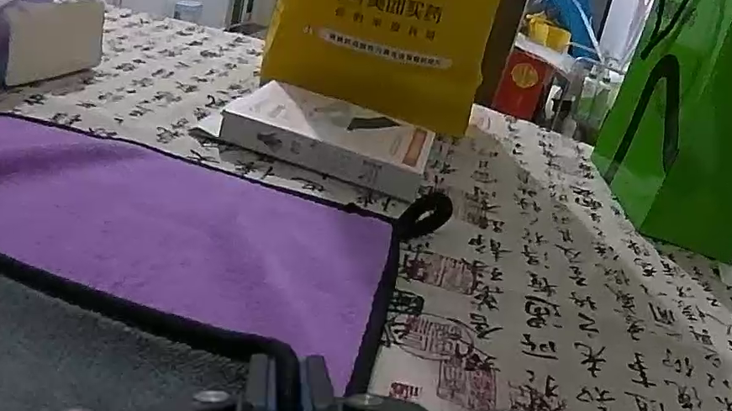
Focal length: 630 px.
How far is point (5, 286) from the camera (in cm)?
19.0
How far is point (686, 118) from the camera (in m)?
0.391
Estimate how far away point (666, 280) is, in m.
0.363
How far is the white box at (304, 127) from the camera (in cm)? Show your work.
True span: about 13.2 cm
Endpoints: (229, 103), (424, 167)
Span in pixels = sqrt((424 - 229)^2 + (167 - 103)^2) = 205 px
Depth = focal length * true span / span in pixels = 630 * 13.2 / 205 = 40.6 cm
